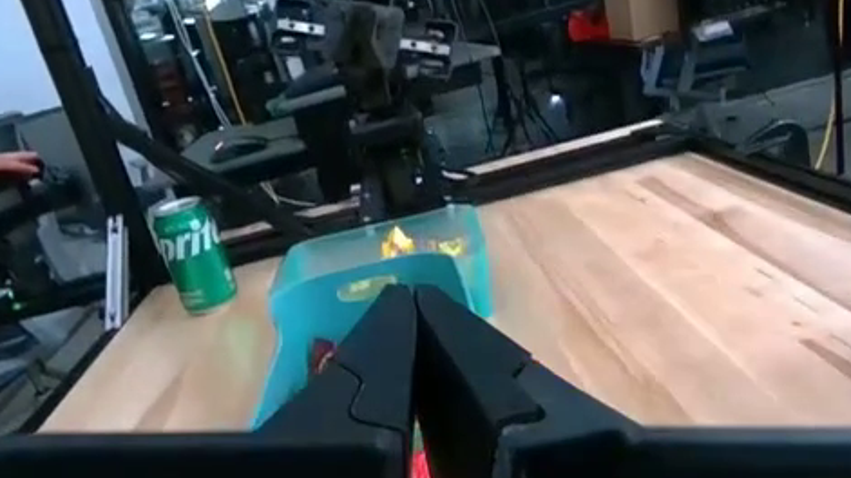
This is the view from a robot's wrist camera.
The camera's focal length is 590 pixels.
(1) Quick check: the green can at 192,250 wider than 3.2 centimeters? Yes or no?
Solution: yes
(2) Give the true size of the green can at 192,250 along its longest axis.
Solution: 12.8 centimeters
